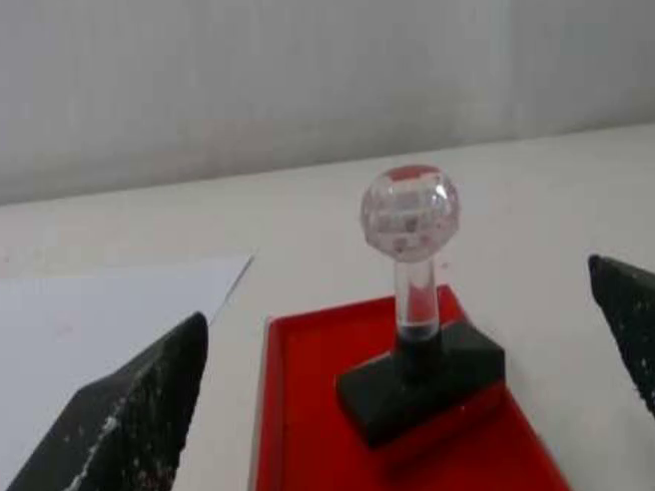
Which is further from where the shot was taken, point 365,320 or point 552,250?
point 552,250

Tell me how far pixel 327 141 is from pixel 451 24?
0.481ft

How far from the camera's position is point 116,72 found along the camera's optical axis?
50.5 cm

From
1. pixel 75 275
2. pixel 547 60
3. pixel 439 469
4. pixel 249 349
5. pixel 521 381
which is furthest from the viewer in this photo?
pixel 547 60

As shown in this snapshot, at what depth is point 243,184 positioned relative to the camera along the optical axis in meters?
0.46

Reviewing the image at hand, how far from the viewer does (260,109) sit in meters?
0.49

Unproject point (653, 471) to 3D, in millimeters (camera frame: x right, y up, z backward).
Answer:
(93, -49, -131)

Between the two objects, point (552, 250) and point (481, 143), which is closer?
point (552, 250)

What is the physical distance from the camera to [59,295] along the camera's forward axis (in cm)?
30.5

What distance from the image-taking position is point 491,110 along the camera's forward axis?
0.45 m

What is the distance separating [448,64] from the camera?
1.476 ft

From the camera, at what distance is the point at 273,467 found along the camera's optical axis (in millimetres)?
145

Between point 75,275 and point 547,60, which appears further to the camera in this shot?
point 547,60

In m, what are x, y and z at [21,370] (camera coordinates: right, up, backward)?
(-0.142, -0.044, -0.239)

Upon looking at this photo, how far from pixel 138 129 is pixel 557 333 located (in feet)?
1.48

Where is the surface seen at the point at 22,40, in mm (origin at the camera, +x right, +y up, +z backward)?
(-310, 158, -514)

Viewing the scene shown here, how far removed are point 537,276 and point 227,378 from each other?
14.9 centimetres

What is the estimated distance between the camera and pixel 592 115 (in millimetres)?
439

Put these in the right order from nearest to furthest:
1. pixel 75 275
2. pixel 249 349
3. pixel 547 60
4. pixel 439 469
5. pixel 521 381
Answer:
pixel 439 469 < pixel 521 381 < pixel 249 349 < pixel 75 275 < pixel 547 60

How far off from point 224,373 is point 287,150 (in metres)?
0.31

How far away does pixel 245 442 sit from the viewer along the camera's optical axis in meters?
0.17

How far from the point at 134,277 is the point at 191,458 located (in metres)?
0.16

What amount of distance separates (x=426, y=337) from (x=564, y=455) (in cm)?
5.1
